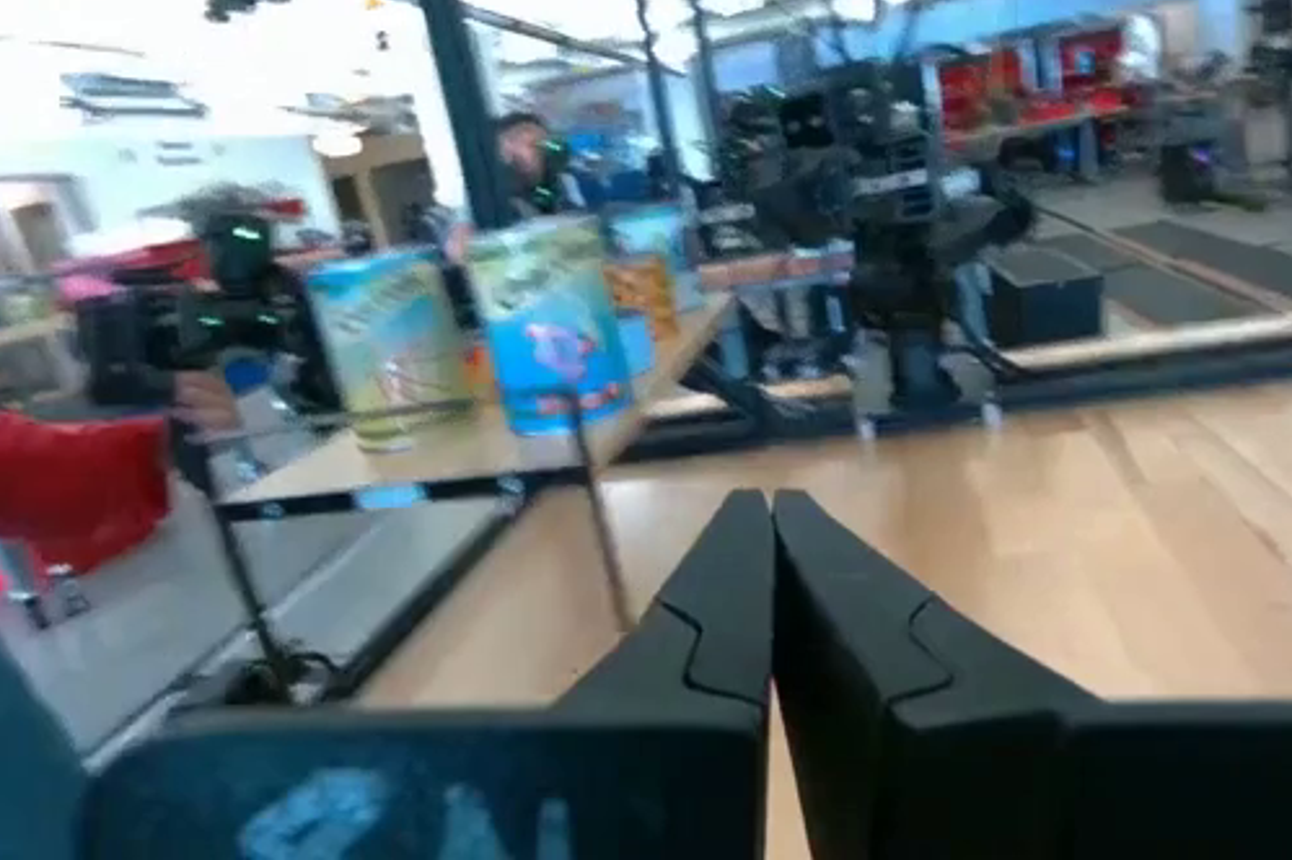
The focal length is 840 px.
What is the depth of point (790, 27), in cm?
439.4
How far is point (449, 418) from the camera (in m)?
0.45
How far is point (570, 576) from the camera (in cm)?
60.0
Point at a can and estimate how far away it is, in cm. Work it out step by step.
Position in the image: (381, 306)
Opposite edges: (366, 258), (420, 426)
Size in pixels = sqrt((420 - 366)**2 + (426 - 258)**2) = 176 px
Physical size ~ 9.0 cm
Distance from the camera = focal length * physical size / size in pixels = 840 * 9.0 / 176 = 43.0 cm
